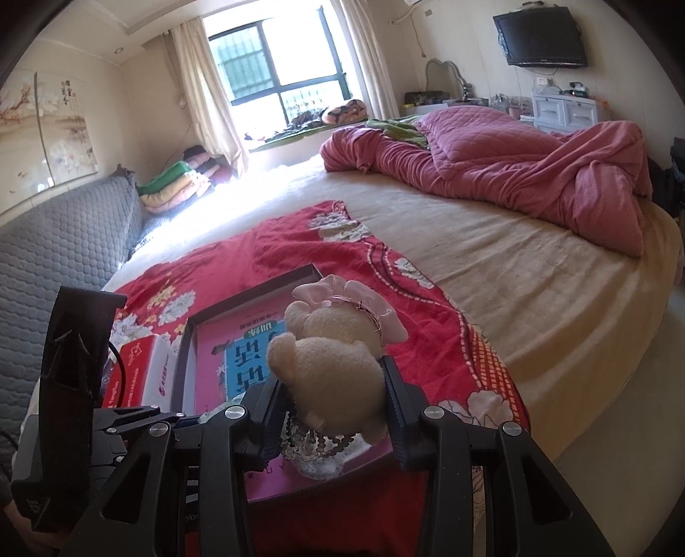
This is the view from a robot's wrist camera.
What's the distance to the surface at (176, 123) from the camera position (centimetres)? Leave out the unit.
198.8

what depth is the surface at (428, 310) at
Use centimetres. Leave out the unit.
29.0

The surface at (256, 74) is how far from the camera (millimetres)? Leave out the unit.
2494

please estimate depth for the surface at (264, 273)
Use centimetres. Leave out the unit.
48.6

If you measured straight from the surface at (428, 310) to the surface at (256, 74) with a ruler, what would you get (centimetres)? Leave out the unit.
385.7

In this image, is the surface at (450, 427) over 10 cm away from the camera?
No.

